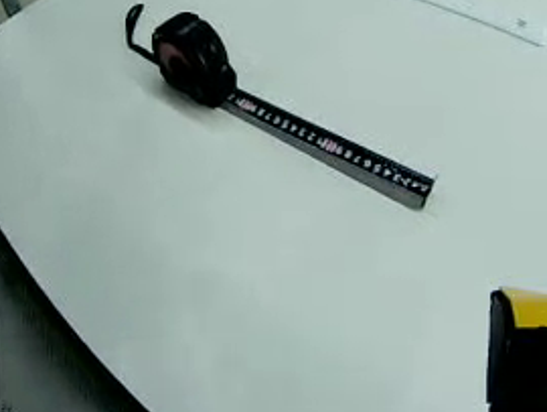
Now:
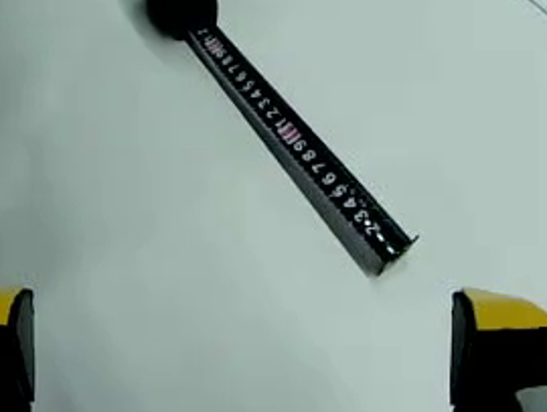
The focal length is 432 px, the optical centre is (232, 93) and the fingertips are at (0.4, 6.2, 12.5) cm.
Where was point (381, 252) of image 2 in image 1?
[420, 193]
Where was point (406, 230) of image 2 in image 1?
[427, 174]
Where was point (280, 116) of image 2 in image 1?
[317, 136]
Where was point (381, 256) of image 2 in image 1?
[421, 195]
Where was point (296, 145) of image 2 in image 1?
[337, 150]
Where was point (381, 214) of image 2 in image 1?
[408, 171]
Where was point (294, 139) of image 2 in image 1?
[334, 147]
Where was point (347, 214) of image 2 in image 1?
[389, 179]
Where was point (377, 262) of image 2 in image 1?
[420, 200]
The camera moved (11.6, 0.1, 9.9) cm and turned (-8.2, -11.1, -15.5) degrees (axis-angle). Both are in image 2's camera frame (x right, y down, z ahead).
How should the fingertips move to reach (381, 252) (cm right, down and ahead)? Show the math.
In image 1: (420, 193)
Lens distortion: too large to triangulate
Estimated depth: about 20.6 cm
Right of the camera: about 7.8 cm
Down from the camera: about 8.3 cm
Offset = (right, down, depth) - fingertips = (7.8, 8.3, 20.6) - (0.4, 6.2, 12.5) = (7.4, 2.1, 8.1) cm
Between the fingers? no
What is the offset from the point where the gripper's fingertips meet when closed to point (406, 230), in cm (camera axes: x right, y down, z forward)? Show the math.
In image 1: (427, 174)
Lens distortion: too large to triangulate
Estimated depth: about 22.8 cm
Right of the camera: about 10.1 cm
Down from the camera: about 7.9 cm
Offset = (right, down, depth) - fingertips = (10.1, 7.9, 22.8) - (0.4, 6.2, 12.5) = (9.7, 1.7, 10.3) cm
Between the fingers? no
